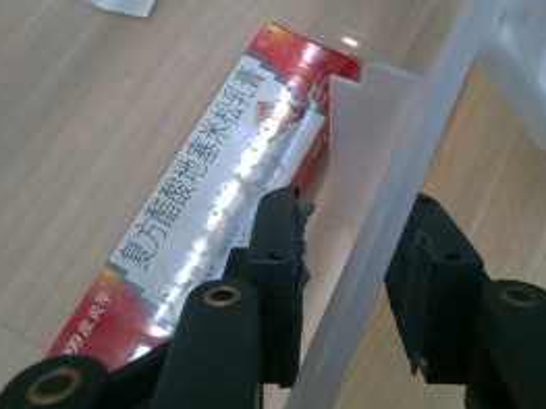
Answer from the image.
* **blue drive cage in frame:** No.
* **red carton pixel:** (202, 189)
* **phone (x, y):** Not in frame.
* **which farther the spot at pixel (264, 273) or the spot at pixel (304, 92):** The spot at pixel (304, 92).
